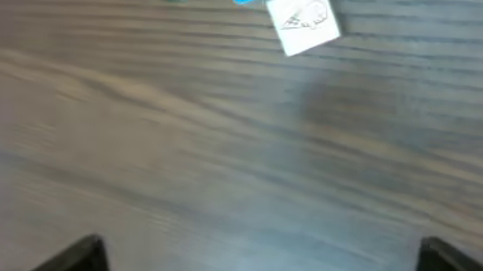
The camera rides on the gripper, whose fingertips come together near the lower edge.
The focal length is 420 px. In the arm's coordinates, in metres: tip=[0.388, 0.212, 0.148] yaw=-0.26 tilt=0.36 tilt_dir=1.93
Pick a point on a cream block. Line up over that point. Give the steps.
Cream block: at (304, 17)
Spot straight below the gripper: (318, 129)
Error right in the picture ≈ -0.005 m
Error up in the picture ≈ 0.062 m
Picture right, in the arm's axes = (cos(yaw), sin(yaw)) = (cos(-0.26), sin(-0.26)) = (0.966, -0.257)
Picture up, in the arm's axes = (-sin(yaw), cos(yaw)) = (0.257, 0.966)
Move = error right * picture right + error up * picture up = -0.005 * (0.966, -0.257) + 0.062 * (0.257, 0.966) = (0.011, 0.061) m
Target = tip + move = (0.388, 0.212) + (0.011, 0.061) = (0.399, 0.273) m
Distance to move = sqrt(0.011^2 + 0.061^2) = 0.062 m
Lined up before moving (within 0.02 m)? 0.062 >= 0.02, so no
